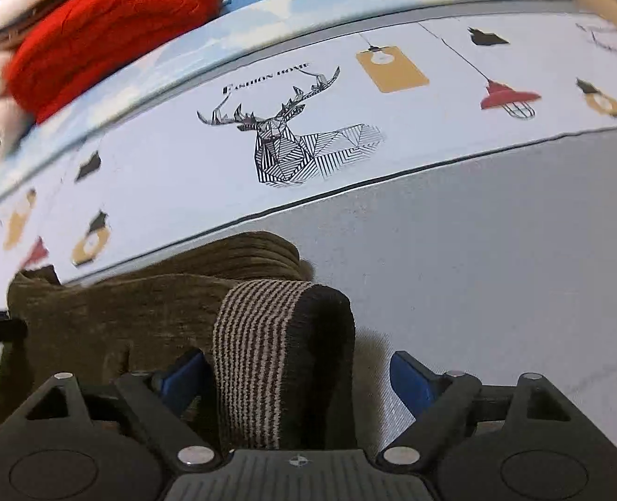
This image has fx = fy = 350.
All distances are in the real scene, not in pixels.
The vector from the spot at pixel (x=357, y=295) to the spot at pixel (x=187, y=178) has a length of 22.6 cm.
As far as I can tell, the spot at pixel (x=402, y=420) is 17.2 cm from the camera.
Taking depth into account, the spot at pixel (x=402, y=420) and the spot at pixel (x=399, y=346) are 4.5 cm apart.
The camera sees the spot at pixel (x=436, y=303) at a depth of 20.6 cm.
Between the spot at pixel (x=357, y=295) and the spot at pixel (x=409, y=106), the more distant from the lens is the spot at pixel (x=409, y=106).
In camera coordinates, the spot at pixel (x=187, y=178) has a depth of 34.6 cm.
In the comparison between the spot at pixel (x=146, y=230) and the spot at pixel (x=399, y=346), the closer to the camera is the spot at pixel (x=399, y=346).
